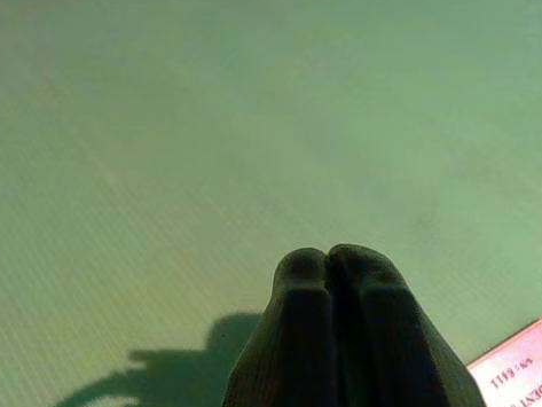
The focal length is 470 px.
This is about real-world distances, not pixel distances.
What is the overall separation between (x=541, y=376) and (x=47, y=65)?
0.264 m

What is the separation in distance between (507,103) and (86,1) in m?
0.241

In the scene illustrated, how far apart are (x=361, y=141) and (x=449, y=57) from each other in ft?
0.267

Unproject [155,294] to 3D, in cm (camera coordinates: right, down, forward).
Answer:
(-4.3, 3.4, 17.4)

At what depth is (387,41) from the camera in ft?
0.845

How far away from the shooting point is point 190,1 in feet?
0.924

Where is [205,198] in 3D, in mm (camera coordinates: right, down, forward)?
(-27, -1, 198)

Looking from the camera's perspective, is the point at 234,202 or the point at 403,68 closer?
the point at 234,202

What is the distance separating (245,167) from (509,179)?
0.381 feet

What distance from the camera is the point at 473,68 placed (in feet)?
0.802

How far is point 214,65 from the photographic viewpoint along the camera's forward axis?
0.247 metres

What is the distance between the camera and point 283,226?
0.189 m

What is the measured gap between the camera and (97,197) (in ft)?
0.657

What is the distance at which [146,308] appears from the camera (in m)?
0.170

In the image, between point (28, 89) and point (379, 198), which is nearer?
point (379, 198)

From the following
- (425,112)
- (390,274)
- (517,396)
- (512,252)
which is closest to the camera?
(390,274)

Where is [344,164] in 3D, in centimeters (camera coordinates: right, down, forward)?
(3.3, -1.7, 20.7)

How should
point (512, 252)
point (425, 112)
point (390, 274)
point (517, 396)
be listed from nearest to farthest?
point (390, 274), point (517, 396), point (512, 252), point (425, 112)

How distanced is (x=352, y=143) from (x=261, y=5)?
0.118 m

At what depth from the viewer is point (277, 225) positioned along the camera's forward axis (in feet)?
0.620

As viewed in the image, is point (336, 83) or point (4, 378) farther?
point (336, 83)

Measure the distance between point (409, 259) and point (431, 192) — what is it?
0.036 metres

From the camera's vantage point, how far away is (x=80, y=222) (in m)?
0.193
